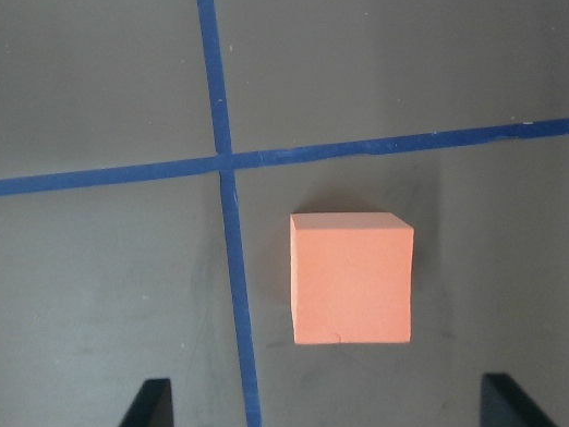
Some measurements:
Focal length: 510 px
[request] Could you estimate how far the spot at x=291, y=291 is from the camera?
[reply] 311 millimetres
[request] Could you estimate how far the spot at x=110, y=175 is from the camera?
[reply] 309 millimetres
[request] Could you estimate how far the spot at x=124, y=77 is from the camera?
[reply] 301 millimetres
